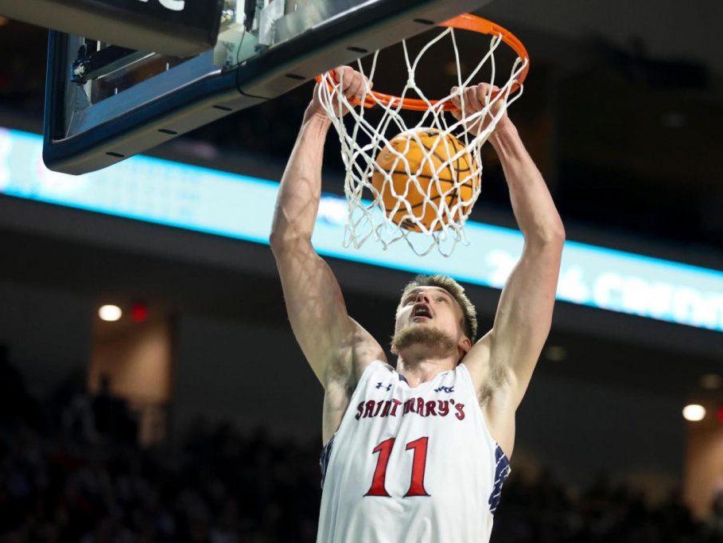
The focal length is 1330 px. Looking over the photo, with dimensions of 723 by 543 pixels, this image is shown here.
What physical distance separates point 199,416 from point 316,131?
40.1 ft

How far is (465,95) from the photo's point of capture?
5.29 m

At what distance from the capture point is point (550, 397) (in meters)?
20.4

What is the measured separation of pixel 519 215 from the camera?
502 centimetres

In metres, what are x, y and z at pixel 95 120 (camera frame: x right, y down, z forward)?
(-0.86, -0.49, 4.29)

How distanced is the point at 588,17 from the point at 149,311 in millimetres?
7061

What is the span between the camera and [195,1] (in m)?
3.72

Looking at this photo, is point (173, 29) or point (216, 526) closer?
point (173, 29)

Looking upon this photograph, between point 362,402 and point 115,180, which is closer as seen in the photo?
point 362,402

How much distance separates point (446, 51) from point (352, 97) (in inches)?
449

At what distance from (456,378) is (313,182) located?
96cm

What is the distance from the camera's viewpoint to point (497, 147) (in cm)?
518

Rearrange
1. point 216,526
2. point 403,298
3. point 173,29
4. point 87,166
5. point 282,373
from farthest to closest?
1. point 282,373
2. point 216,526
3. point 403,298
4. point 87,166
5. point 173,29

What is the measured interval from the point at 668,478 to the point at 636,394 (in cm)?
139

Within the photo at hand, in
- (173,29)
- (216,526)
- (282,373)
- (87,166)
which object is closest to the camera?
(173,29)

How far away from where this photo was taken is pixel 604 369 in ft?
60.9

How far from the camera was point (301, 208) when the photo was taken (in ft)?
16.8

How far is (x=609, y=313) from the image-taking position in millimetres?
16358

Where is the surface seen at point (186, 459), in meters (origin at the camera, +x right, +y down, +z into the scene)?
(-1.83, 1.97, 13.91)

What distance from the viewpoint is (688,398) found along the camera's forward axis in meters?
20.3

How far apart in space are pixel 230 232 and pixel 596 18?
6.37 meters

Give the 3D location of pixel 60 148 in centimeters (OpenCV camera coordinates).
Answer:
(-100, -41, 442)

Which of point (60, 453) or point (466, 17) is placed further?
point (60, 453)
